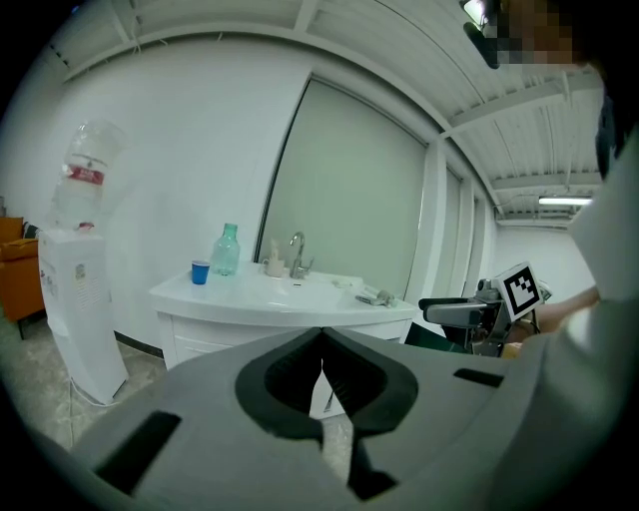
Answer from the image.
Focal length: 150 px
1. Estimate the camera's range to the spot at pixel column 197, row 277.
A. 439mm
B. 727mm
A.
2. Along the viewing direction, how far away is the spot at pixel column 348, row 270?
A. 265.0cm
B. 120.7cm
B.
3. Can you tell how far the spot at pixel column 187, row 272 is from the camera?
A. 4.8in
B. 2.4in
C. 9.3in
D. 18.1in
D.
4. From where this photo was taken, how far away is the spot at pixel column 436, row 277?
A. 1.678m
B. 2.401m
A.
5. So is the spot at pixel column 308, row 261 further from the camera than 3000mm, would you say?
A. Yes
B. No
B.
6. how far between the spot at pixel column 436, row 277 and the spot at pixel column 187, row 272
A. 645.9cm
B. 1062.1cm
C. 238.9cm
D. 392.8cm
C.
